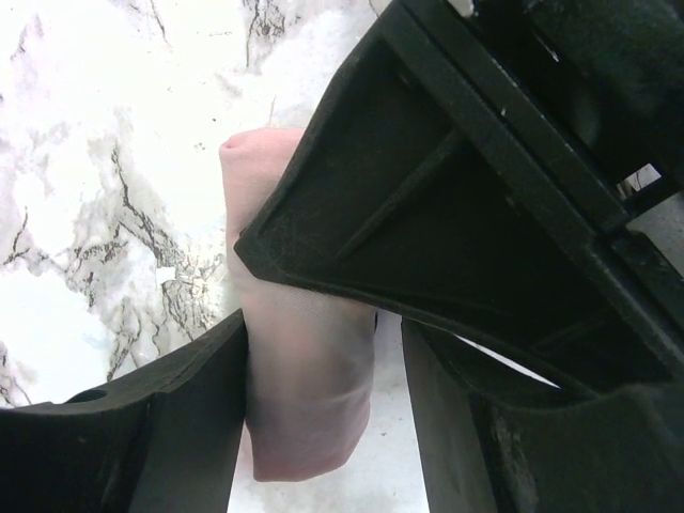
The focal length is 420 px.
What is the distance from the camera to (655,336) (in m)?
0.06

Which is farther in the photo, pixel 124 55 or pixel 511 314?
pixel 124 55

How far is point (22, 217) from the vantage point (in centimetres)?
14.0

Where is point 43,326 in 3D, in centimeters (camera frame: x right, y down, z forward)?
(-10.7, 2.4, 14.8)

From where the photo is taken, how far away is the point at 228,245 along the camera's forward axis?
12.7 centimetres

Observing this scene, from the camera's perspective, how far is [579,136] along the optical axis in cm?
6.5

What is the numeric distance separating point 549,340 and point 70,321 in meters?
0.15

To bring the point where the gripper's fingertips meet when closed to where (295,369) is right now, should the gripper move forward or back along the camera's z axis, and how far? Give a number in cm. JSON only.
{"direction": "back", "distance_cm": 2.7}

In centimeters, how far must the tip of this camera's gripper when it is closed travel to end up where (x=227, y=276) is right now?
3.8

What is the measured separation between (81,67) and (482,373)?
0.484ft

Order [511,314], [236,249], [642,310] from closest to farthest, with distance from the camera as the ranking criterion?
[642,310], [511,314], [236,249]

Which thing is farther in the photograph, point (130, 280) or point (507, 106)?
point (130, 280)

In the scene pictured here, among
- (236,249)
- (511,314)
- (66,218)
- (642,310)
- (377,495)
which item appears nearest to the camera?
(642,310)

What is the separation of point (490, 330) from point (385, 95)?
0.164ft

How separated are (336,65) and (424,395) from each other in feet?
0.35

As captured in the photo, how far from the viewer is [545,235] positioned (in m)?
0.07

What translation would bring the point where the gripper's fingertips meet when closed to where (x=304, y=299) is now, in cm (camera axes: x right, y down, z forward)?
(-0.5, -0.8, -3.2)

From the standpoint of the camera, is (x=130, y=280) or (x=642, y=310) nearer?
(x=642, y=310)

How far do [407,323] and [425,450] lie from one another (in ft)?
0.13

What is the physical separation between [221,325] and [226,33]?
0.09 m

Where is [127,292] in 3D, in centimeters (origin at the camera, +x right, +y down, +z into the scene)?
(-7.7, 1.2, 14.8)

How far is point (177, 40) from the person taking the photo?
0.436 ft

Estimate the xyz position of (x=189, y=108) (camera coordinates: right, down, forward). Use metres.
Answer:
(-0.051, -0.049, 0.137)

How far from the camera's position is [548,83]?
0.06 meters

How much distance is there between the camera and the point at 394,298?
9.7cm

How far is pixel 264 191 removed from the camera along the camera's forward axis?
11.4 cm

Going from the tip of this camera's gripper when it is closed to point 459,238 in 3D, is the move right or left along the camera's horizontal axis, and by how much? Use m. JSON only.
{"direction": "right", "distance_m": 0.029}
